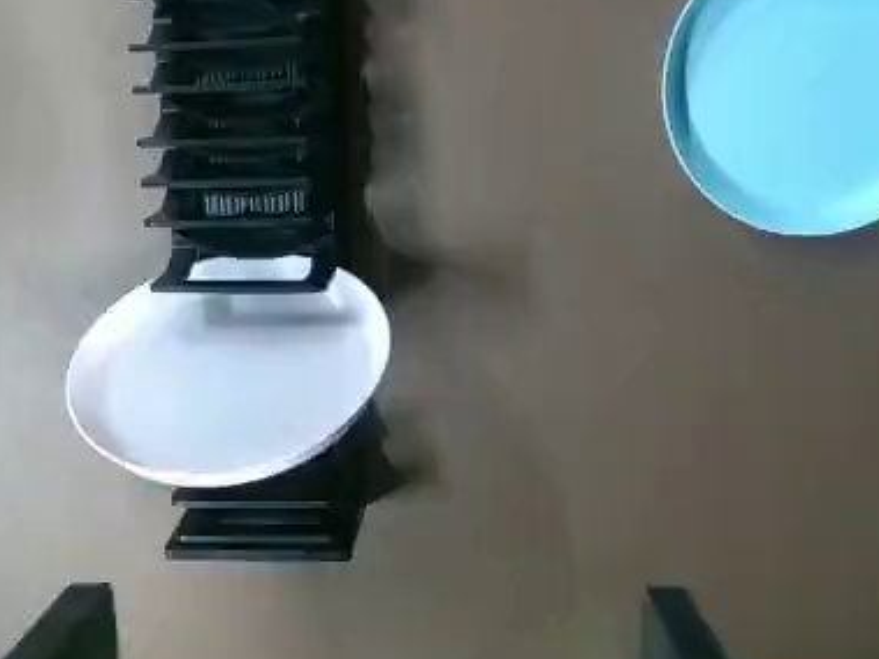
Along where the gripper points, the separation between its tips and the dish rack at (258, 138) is 398 millimeters.
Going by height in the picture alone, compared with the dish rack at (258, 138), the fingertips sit lower.
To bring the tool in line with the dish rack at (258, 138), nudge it left.
